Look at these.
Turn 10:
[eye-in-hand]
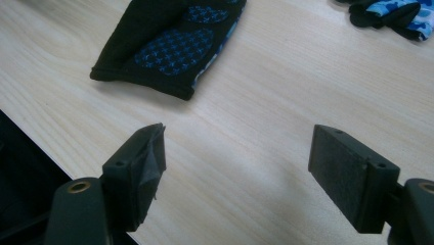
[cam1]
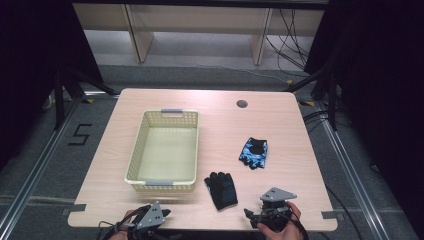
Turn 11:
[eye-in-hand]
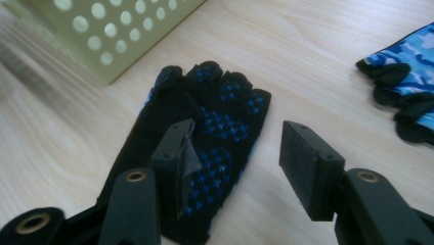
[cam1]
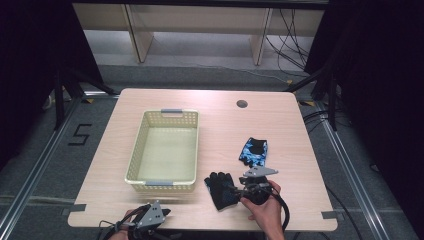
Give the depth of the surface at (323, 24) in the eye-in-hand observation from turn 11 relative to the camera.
189 mm
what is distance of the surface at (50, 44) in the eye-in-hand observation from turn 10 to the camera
171 mm
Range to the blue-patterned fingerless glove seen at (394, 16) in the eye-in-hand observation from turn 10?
153 mm
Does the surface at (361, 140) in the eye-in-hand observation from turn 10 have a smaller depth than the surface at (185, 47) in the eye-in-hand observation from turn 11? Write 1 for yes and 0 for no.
1
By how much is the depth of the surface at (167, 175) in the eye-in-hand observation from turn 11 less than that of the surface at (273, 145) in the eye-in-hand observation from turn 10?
58 mm
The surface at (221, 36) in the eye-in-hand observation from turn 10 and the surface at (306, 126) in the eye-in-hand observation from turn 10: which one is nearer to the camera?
The surface at (306, 126) in the eye-in-hand observation from turn 10
